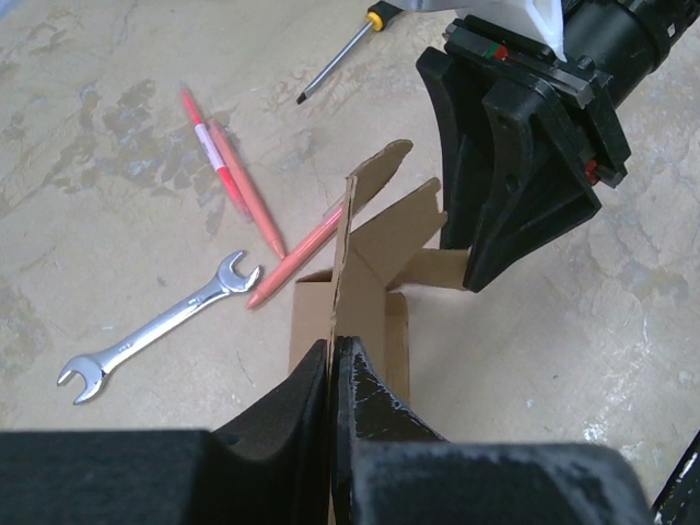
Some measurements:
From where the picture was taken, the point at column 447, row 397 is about 327 millimetres away.
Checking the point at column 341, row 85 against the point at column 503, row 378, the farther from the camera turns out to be the point at column 341, row 85.
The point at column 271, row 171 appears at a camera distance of 394 millimetres.
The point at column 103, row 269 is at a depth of 385 millimetres.
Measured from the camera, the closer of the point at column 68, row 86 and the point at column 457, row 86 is the point at column 457, row 86.
